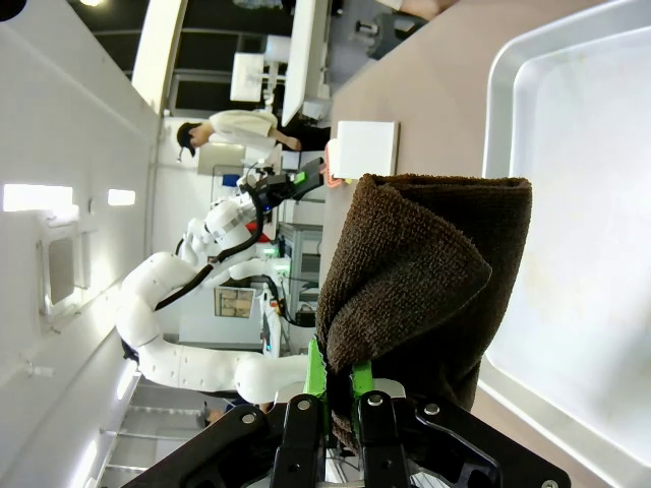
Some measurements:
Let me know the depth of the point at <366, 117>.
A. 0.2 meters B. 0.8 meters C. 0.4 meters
B
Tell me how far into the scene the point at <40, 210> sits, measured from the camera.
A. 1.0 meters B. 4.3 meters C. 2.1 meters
C
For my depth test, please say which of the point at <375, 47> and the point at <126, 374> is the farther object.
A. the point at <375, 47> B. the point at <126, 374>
B
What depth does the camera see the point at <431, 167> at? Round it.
0.5 meters
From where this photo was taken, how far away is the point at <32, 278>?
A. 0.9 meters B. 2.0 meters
B
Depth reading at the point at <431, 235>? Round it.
0.1 meters
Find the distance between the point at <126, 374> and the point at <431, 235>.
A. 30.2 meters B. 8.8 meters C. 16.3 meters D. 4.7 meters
D
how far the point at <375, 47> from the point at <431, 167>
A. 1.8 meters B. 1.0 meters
A
